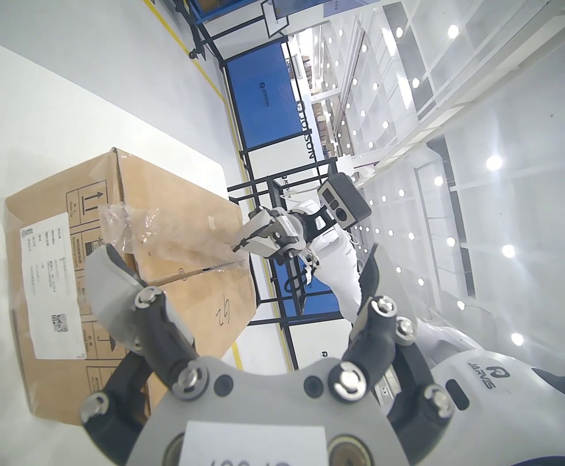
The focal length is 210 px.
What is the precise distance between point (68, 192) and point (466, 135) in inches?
234.01

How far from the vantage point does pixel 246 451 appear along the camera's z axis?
0.139ft

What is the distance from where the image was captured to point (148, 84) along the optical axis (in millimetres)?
1403

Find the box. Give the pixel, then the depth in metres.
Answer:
(176, 199), 0.233 metres

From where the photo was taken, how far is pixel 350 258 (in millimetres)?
415

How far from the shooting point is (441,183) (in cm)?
454.4

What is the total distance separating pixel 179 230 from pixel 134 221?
0.055 meters

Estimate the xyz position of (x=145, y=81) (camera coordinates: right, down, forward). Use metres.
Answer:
(-0.849, -1.056, 1.374)

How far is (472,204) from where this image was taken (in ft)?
13.386

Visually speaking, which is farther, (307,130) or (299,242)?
(307,130)

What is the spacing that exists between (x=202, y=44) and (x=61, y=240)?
306.8 centimetres

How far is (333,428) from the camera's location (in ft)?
0.155

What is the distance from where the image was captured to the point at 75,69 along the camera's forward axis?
0.885 metres

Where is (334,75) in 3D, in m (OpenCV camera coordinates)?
(1.462, -3.667, 4.644)

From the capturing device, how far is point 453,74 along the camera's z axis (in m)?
3.308

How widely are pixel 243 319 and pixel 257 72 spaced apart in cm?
371.0

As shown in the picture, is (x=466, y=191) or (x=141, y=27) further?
(x=466, y=191)
